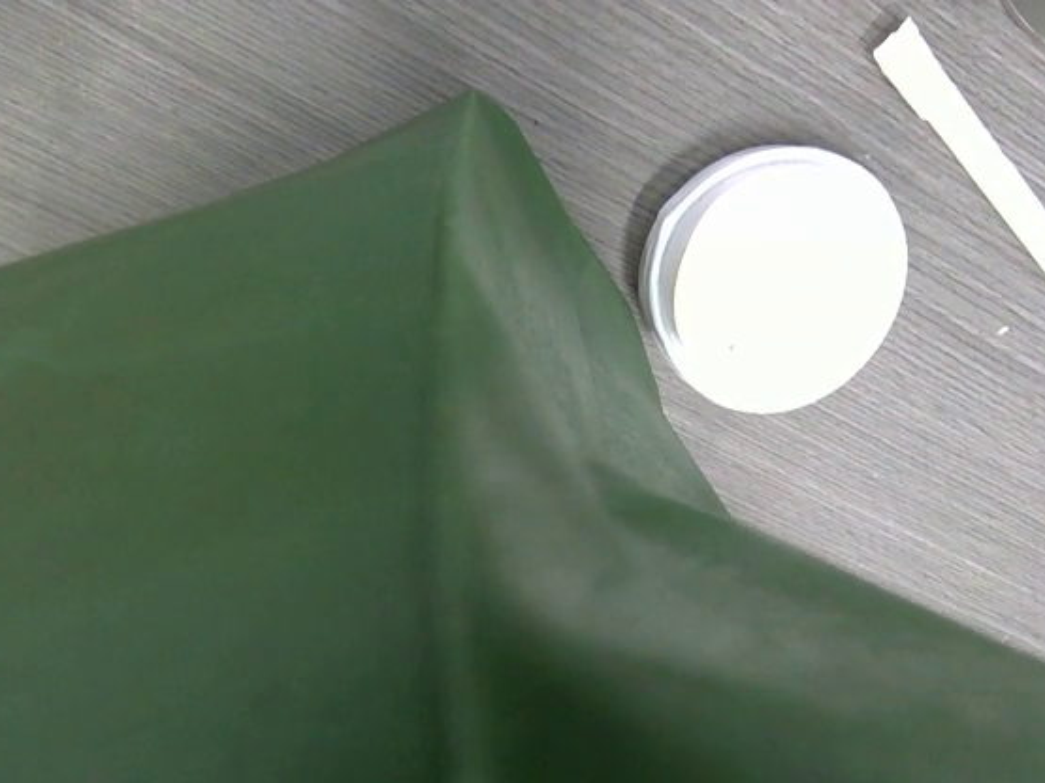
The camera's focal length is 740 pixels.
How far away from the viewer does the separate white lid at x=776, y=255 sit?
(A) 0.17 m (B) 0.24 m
B
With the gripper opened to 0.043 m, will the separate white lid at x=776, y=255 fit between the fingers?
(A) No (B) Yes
A
